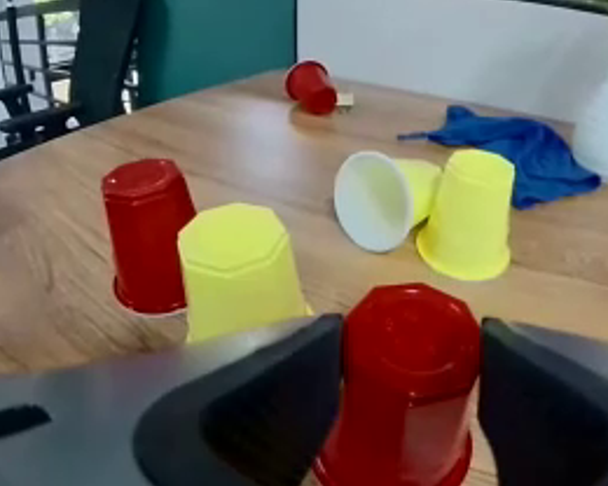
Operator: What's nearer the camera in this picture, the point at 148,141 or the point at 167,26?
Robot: point at 148,141
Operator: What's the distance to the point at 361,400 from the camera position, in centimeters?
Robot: 10.9
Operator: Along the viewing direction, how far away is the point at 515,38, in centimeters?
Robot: 47.1
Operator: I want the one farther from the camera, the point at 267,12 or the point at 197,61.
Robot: point at 197,61
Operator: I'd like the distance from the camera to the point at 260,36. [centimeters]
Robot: 81.6
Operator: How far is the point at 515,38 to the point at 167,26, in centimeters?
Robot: 102.7
